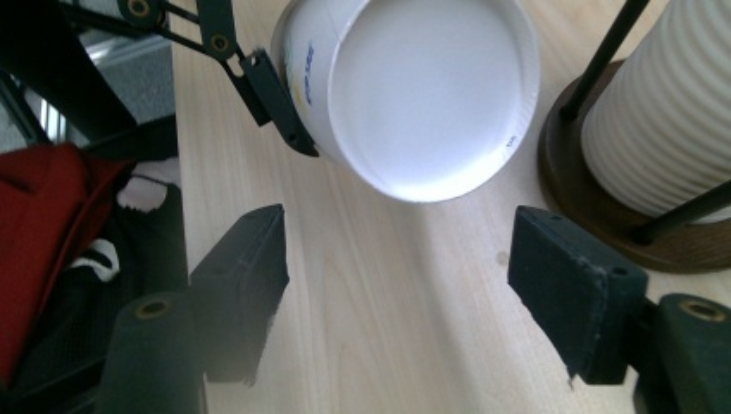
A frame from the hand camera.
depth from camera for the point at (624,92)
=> 0.137m
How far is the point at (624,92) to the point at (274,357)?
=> 0.178m
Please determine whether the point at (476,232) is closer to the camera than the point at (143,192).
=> Yes
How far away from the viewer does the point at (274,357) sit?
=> 0.169m
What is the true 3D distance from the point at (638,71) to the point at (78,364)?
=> 0.297m
